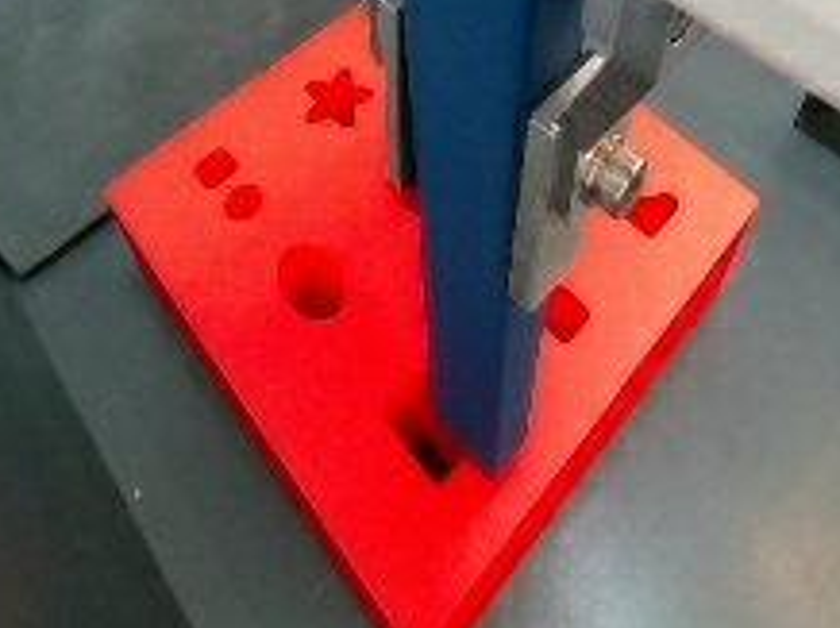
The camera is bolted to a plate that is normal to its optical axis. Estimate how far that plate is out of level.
About 36 deg.
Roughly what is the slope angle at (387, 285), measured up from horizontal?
About 1 deg.
